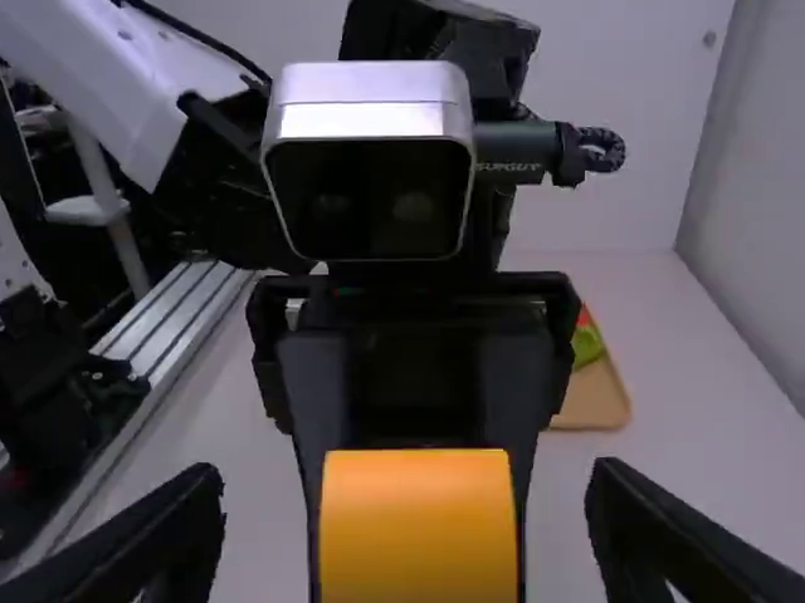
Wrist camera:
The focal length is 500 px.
Straight-line range from the fingertips to the yellow block located at (418, 528): 1.8cm.
